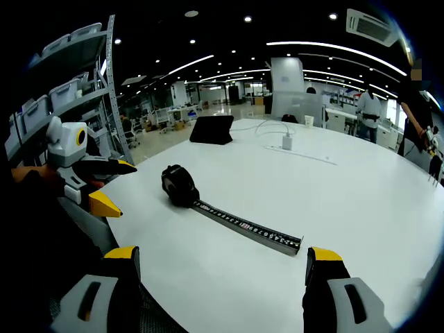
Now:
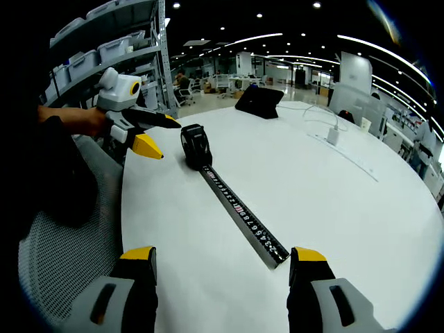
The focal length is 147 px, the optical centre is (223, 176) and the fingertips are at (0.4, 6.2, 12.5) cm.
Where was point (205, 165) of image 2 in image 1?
[195, 201]
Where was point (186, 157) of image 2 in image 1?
[172, 199]
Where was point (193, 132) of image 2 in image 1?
[177, 173]
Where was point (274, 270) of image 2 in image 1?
[295, 256]
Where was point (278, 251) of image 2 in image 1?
[292, 241]
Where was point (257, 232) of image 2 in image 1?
[269, 236]
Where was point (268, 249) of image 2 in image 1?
[284, 243]
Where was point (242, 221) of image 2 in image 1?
[254, 234]
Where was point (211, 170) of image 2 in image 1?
[203, 203]
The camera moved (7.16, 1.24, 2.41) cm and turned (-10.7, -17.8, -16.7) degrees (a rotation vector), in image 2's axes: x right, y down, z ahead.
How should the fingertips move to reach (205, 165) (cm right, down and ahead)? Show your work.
Match in image 1: (195, 201)
Lens distortion: small
Without the rotation = (195, 201) rotated by (10.7, 17.8, 16.7) degrees = (239, 171)
Disparity in x = 239 - 205 = 34 px
Pixels from centre = 239 - 223 = 16 px
Depth = (focal length · move right - pixels from centre · move ahead) / disparity = (147 · 7.16 - 16 · 2.41) / 34 = (1052.52 - 38.56) / 34 = 1013.96 / 34 = 29.8 cm
Right of the camera = (x - centre x) · depth / focal length = (205 - 223) · 29.8 / 147 = -3.6 cm
Down from the camera = (y - centre y) · depth / focal length = (165 - 176) · 29.8 / 147 = -2.2 cm
Offset = (right, down, depth) - fingertips = (-3.6, -2.2, 29.8) - (0.4, 6.2, 12.5) = (-4.0, -8.4, 17.3) cm
Is that point where the fingertips would close? no
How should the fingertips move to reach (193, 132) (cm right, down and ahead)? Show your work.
Match in image 1: (177, 173)
Lens distortion: small
Without the rotation = (177, 173) rotated by (10.7, 17.8, 16.7) degrees = (230, 140)
Disparity in x = 230 - 193 = 37 px
Pixels from centre = 230 - 223 = 7 px
Depth = (focal length · move right - pixels from centre · move ahead) / disparity = (147 · 7.16 - 7 · 2.41) / 37 = (1052.52 - 16.87) / 37 = 1035.65 / 37 = 28.0 cm
Right of the camera ≈ -5.8 cm
Down from the camera ≈ -8.8 cm
Offset = (right, down, depth) - fingertips = (-5.8, -8.8, 28.0) - (0.4, 6.2, 12.5) = (-6.2, -15.0, 15.5) cm
Is that point where the fingertips would close? no
